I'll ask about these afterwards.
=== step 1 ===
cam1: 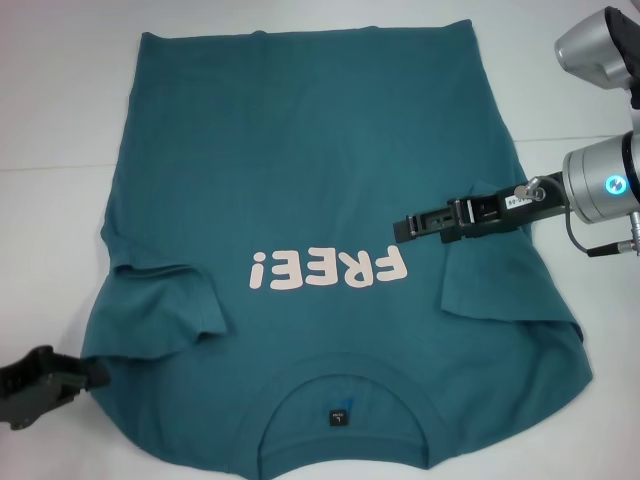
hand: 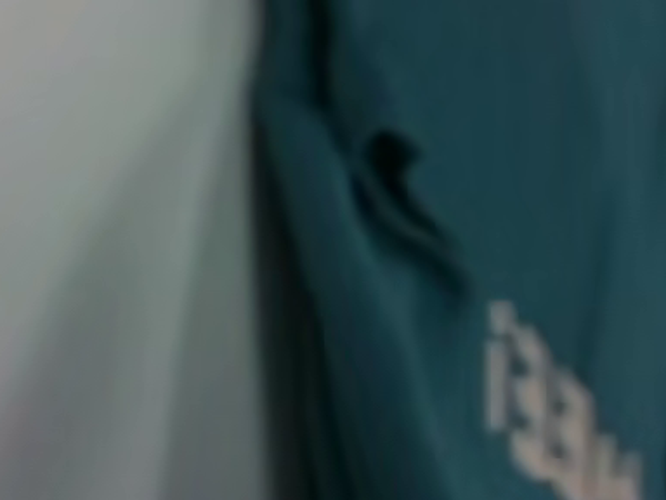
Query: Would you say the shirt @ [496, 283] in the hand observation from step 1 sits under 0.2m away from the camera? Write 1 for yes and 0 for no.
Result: 0
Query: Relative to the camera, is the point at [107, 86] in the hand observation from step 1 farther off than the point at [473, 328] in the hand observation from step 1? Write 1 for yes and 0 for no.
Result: 0
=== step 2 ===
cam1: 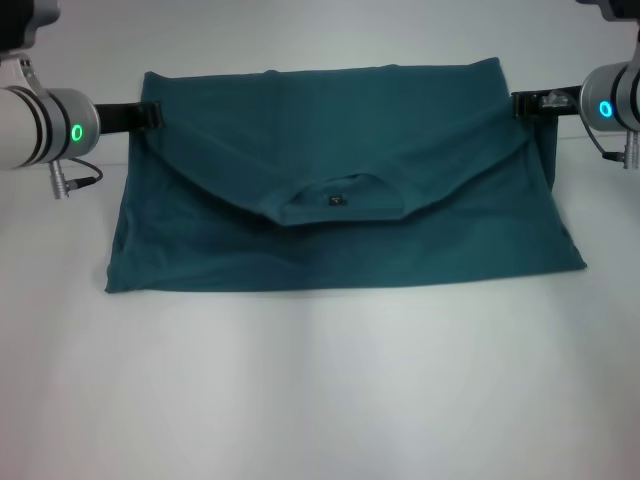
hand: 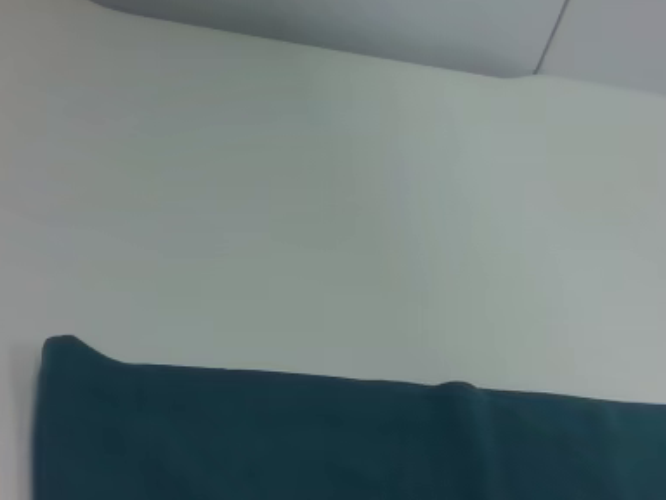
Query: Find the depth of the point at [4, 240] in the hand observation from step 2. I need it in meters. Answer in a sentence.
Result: The point at [4, 240] in the hand observation from step 2 is at a depth of 0.478m.
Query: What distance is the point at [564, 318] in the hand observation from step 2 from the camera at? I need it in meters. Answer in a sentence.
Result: The range from the camera to the point at [564, 318] in the hand observation from step 2 is 0.564m.
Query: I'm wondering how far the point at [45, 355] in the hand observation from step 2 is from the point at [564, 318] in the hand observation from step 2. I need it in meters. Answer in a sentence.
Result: The distance separating the point at [564, 318] in the hand observation from step 2 and the point at [45, 355] in the hand observation from step 2 is roughly 0.278m.
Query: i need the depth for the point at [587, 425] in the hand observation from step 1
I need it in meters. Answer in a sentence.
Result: The point at [587, 425] in the hand observation from step 1 has a depth from the camera of 0.441m.
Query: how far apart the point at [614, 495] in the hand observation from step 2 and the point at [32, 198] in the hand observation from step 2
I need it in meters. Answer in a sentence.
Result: A string stretched from the point at [614, 495] in the hand observation from step 2 to the point at [32, 198] in the hand observation from step 2 would measure 0.300m.
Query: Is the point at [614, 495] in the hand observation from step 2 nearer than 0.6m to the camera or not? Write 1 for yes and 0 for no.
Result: 1
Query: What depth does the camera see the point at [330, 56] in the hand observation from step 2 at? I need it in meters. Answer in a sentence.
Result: The distance between the camera and the point at [330, 56] in the hand observation from step 2 comes out to 0.775m.
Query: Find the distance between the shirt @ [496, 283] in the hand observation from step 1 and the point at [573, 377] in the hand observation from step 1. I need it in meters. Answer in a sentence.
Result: The direct distance between the shirt @ [496, 283] in the hand observation from step 1 and the point at [573, 377] in the hand observation from step 1 works out to 0.080m.
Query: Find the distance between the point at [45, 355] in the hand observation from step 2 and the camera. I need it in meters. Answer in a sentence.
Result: The point at [45, 355] in the hand observation from step 2 sits 0.417m from the camera.
